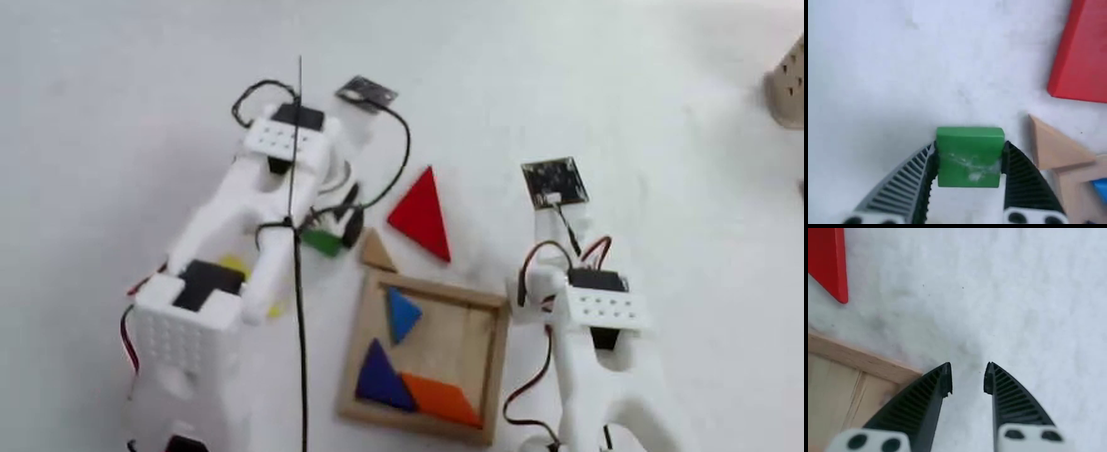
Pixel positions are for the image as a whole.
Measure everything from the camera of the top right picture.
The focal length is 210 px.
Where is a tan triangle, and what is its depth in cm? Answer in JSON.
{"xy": [1051, 147], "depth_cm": 11.3}
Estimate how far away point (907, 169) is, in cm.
9.8
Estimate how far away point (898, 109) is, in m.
0.11
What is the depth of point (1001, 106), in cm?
11.0
